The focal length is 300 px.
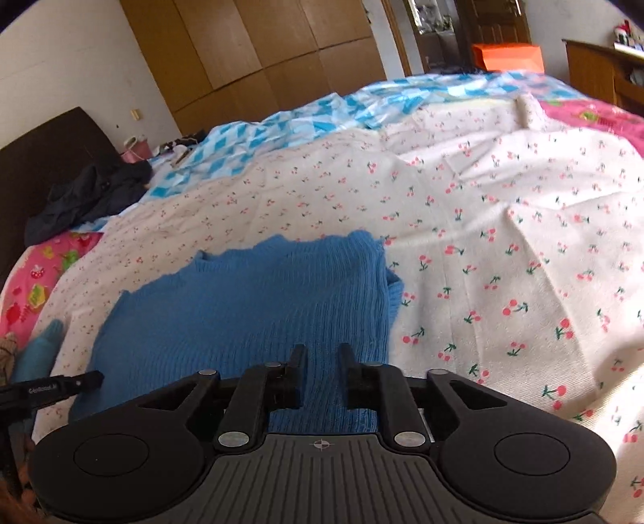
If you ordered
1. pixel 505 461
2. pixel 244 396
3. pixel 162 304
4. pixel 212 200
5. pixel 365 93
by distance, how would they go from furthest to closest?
pixel 365 93 → pixel 212 200 → pixel 162 304 → pixel 244 396 → pixel 505 461

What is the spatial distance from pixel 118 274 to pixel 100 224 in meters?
0.467

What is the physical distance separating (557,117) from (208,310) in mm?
678

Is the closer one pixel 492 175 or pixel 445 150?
pixel 492 175

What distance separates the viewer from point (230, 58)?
1.719 meters

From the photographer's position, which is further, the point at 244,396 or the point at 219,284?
the point at 219,284

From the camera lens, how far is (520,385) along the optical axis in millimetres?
142

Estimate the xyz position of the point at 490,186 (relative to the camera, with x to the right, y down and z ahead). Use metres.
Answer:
(0.189, -0.103, 0.288)

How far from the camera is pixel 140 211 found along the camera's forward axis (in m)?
0.687

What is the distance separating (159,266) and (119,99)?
1867 mm

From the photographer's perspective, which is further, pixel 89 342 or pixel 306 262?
pixel 89 342

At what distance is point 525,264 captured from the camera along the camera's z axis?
0.621 ft

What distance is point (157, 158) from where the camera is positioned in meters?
1.234

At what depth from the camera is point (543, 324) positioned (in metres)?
0.156

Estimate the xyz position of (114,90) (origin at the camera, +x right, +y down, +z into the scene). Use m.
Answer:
(-1.381, -1.248, 1.336)

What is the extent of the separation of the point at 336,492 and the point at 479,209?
270mm

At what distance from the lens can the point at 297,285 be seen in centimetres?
26.3

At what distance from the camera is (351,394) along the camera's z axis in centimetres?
9.3

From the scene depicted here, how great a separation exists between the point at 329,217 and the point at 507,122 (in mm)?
394

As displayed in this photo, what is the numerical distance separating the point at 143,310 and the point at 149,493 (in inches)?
13.41

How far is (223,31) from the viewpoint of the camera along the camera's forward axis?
1558mm

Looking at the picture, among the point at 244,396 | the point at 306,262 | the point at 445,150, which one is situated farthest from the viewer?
the point at 445,150

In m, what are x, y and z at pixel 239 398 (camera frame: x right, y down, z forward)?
(-0.022, 0.031, 0.073)
